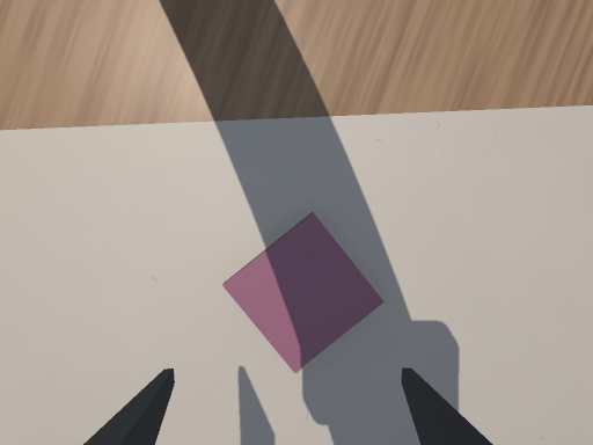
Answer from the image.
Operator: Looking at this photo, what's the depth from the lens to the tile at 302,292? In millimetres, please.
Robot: 195 mm
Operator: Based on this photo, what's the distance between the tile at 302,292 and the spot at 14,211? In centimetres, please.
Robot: 14.4 cm
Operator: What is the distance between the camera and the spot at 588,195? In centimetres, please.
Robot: 20.3 cm
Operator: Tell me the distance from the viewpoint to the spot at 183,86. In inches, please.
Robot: 7.6 in
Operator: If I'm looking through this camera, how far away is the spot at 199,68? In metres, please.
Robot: 0.193 m
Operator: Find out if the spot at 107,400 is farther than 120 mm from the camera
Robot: Yes
